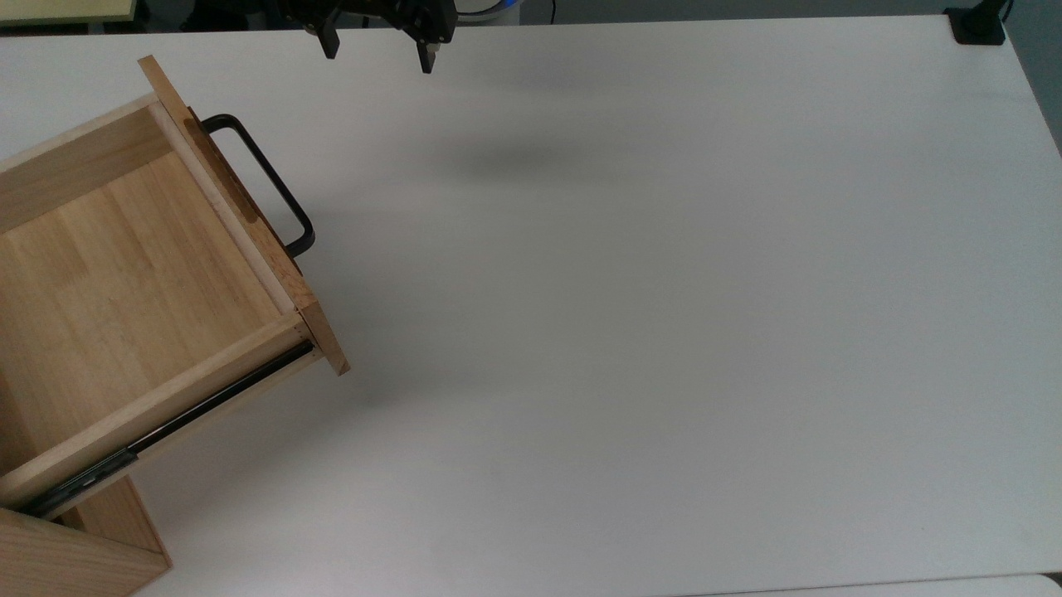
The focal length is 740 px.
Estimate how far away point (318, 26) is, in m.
0.645
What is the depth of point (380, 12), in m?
0.599
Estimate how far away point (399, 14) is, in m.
0.604
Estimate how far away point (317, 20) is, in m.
0.632
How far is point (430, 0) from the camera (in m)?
0.583
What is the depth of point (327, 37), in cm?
65.7
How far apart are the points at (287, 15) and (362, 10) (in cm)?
7.2
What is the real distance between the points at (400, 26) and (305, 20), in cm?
9.0
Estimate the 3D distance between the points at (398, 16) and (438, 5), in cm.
3.8
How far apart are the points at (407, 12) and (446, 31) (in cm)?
3.6
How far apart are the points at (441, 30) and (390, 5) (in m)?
0.045
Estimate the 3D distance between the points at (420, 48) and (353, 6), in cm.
6.4
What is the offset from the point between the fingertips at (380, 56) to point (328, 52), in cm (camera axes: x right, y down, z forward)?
-4.5, -0.2, -0.7
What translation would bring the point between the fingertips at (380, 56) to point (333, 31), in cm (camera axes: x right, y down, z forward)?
-4.1, -2.1, -0.6
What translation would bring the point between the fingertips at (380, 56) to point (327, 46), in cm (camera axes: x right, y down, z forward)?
-4.5, -0.4, -1.4
